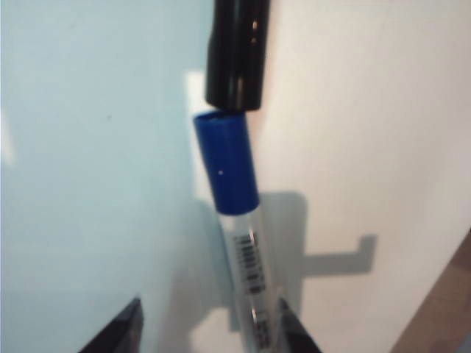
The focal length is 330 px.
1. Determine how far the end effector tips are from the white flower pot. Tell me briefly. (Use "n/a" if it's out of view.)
n/a
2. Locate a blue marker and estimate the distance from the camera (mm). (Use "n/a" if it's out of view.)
<229, 165>, 104mm
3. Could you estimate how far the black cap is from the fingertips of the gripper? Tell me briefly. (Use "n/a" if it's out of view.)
I estimate 71mm.
